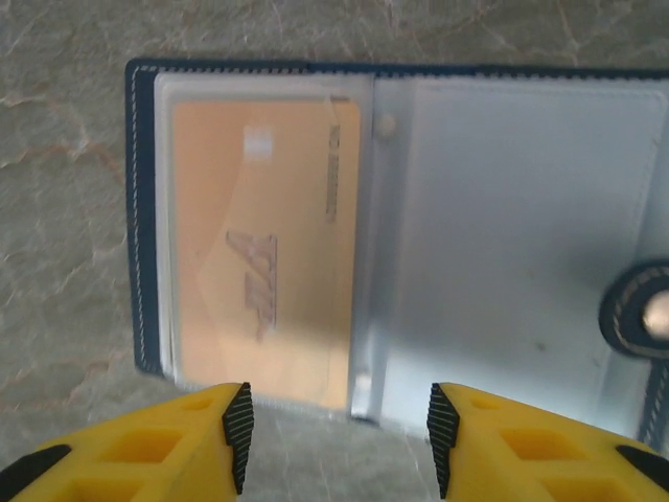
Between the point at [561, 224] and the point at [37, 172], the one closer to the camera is the point at [561, 224].
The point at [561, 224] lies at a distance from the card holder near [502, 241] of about 0.5 inches.
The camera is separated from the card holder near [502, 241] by 3.9 inches.
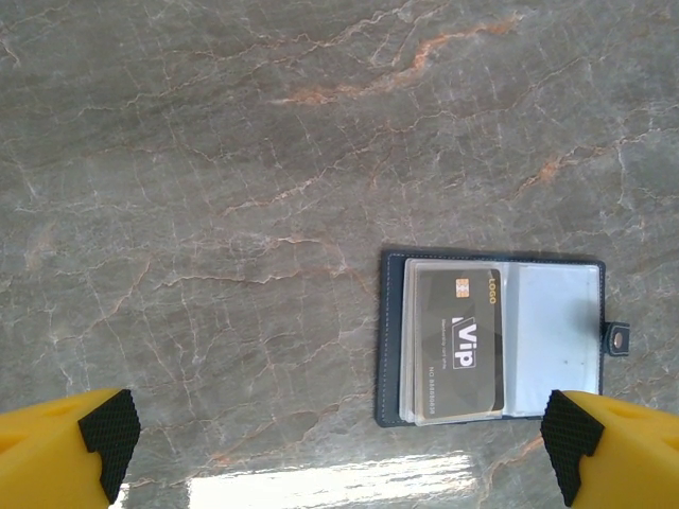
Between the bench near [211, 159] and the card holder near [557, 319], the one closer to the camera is the bench.
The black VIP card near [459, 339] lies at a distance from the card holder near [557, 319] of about 2.8 inches.
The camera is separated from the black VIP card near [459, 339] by 9.7 inches.
